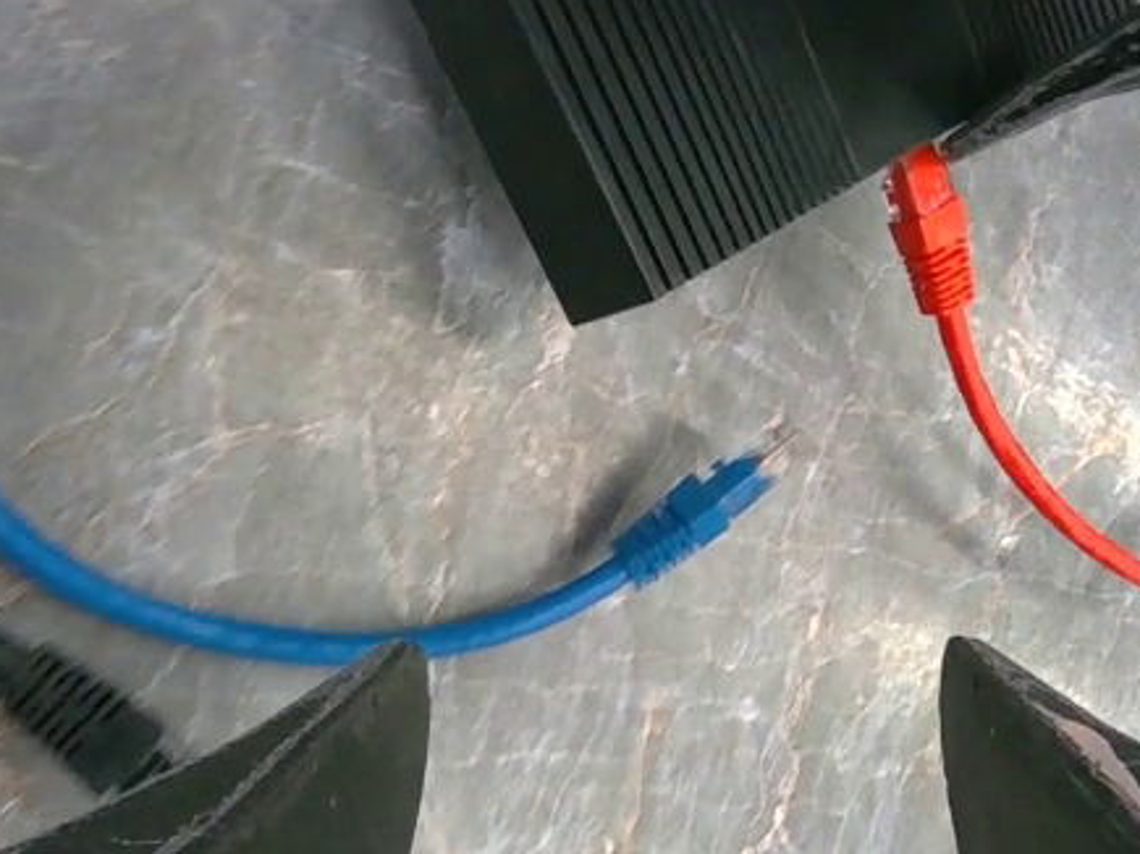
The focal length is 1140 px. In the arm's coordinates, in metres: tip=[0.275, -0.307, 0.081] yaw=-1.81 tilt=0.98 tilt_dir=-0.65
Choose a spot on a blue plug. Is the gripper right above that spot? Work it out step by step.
Blue plug: pixel (687, 514)
Spot straight below the gripper: (493, 619)
Error right in the picture ≈ 0.036 m
Error up in the picture ≈ 0.019 m
Picture right, in the arm's axes = (cos(yaw), sin(yaw)) = (cos(-1.81), sin(-1.81)) = (-0.237, -0.972)
Picture up, in the arm's axes = (-sin(yaw), cos(yaw)) = (0.972, -0.237)
Move = error right × picture right + error up × picture up = 0.036 × (-0.237, -0.972) + 0.019 × (0.972, -0.237) = (0.010, -0.039) m
Target = tip + move = (0.275, -0.307) + (0.010, -0.039) = (0.285, -0.346) m
Length of the move = √(0.010² + (-0.039)²) = 0.040 m
Lined up (within 0.02 m)? 0.040 ≥ 0.02, so no
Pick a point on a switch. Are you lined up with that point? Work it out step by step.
Switch: pixel (745, 74)
Spot straight below the gripper: (493, 619)
Error right in the picture ≈ 0.027 m
Error up in the picture ≈ 0.090 m
Picture right, in the arm's axes = (cos(yaw), sin(yaw)) = (cos(-1.81), sin(-1.81)) = (-0.237, -0.972)
Picture up, in the arm's axes = (-sin(yaw), cos(yaw)) = (0.972, -0.237)
Move = error right × picture right + error up × picture up = 0.027 × (-0.237, -0.972) + 0.090 × (0.972, -0.237) = (0.081, -0.048) m
Target = tip + move = (0.275, -0.307) + (0.081, -0.048) = (0.356, -0.355) m
Length of the move = √(0.081² + (-0.048)²) = 0.094 m
Lined up (within 0.02 m)? 0.094 ≥ 0.02, so no
